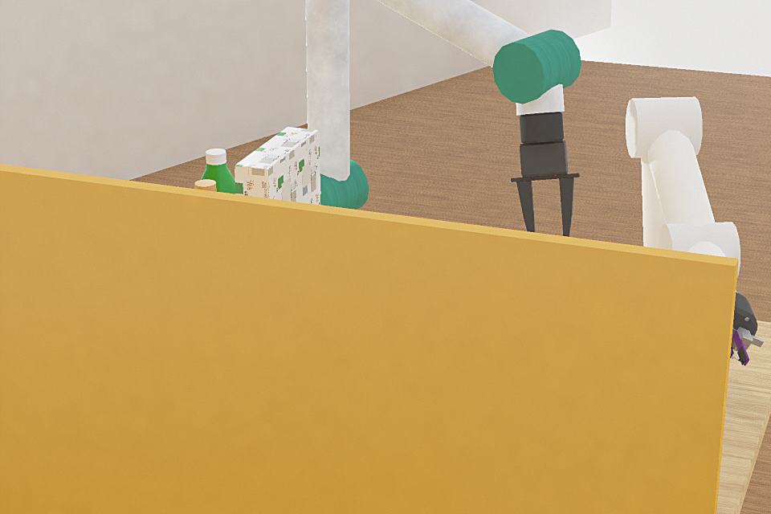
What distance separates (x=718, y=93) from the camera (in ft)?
20.320

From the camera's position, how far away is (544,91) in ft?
7.203

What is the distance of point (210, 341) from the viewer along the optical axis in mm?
1716

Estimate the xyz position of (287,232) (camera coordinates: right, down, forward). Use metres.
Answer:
(-0.107, -0.027, 1.625)

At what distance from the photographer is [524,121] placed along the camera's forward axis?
2.218m

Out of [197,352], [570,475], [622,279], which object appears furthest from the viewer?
[197,352]

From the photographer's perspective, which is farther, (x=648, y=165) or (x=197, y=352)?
(x=648, y=165)

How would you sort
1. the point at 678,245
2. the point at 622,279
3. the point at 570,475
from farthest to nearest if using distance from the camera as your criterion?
the point at 678,245 > the point at 570,475 > the point at 622,279

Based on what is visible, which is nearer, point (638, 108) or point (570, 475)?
point (570, 475)

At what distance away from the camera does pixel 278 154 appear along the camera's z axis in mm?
2179

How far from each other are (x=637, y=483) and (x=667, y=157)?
68.1 centimetres

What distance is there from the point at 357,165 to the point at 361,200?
5.8 centimetres

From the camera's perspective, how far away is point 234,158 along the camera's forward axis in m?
5.478

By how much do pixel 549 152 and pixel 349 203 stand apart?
0.413 metres

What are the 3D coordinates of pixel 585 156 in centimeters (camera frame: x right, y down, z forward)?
(72.7, -36.7, 546.5)

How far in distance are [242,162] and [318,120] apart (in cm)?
31.4

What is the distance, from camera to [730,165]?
5.359 meters

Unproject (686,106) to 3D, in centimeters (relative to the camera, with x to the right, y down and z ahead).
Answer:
(43.3, -21.7, 215.8)

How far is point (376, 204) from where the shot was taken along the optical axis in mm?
5022

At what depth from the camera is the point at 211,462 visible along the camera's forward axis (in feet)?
5.840

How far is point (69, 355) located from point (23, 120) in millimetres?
3229

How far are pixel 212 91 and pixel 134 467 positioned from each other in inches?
147.28
